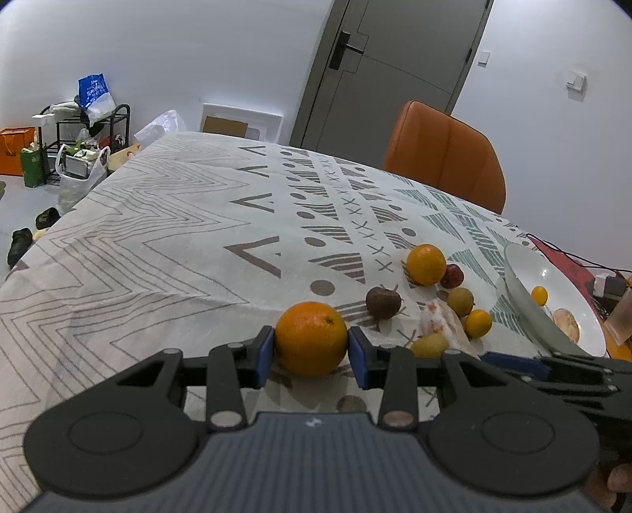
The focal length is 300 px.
Query: Need the closer of the spot at 118,342 and the spot at 149,223 to the camera.
Result: the spot at 118,342
Query: Is it the spot at 377,124 or the spot at 81,337 that's closer to the camera?
Result: the spot at 81,337
Query: Check which of the spot at 215,186 and the spot at 217,249 is farther from the camera.
Result: the spot at 215,186
Query: depth from camera for the spot at 345,406
Measure in cm.
Result: approximately 15.0 centimeters
Query: Distance of the spot at 215,186 relative to the spot at 149,223? Measure in cm.
Result: approximately 9.9 centimeters
